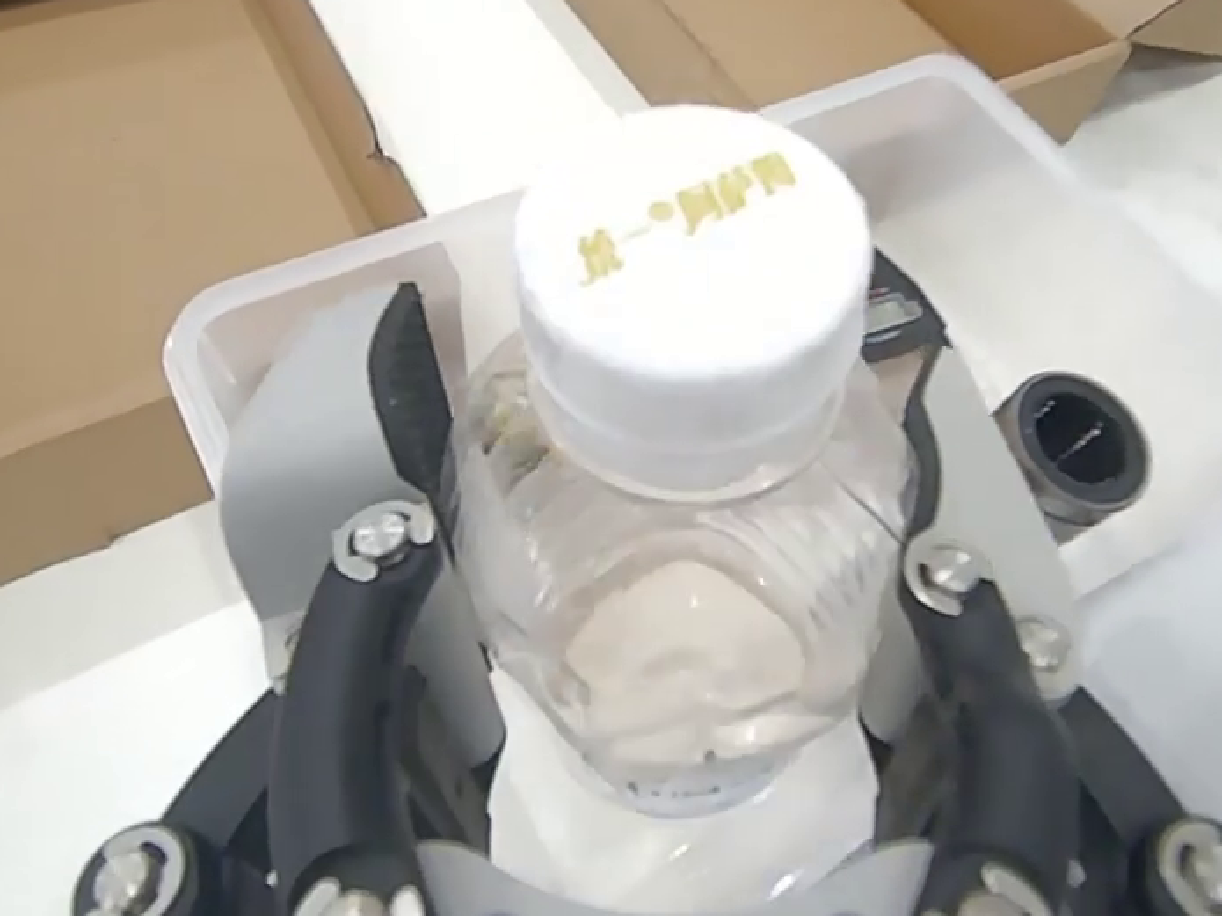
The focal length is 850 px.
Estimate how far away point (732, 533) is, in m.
0.095
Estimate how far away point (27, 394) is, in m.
0.295
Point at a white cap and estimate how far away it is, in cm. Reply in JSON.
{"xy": [697, 266], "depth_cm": 8.1}
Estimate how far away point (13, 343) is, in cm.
30.4
